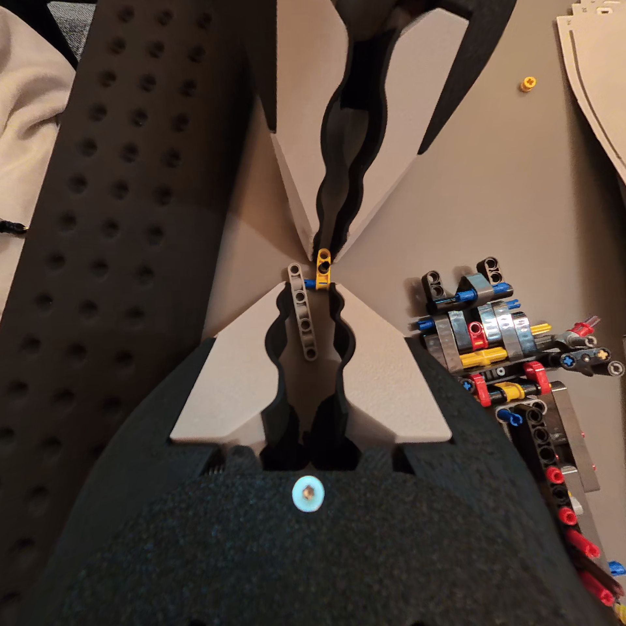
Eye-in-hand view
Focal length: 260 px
(1) Say the depth of the half-built model at pixel (508, 365). In mm, please.
Solution: about 136 mm
(2) Say the depth of the point at (157, 186). In mm, please.
Solution: about 140 mm
(3) Say the depth of the point at (42, 323). In mm, please.
Solution: about 131 mm
(4) Say the depth of the point at (18, 413). In mm, please.
Solution: about 125 mm
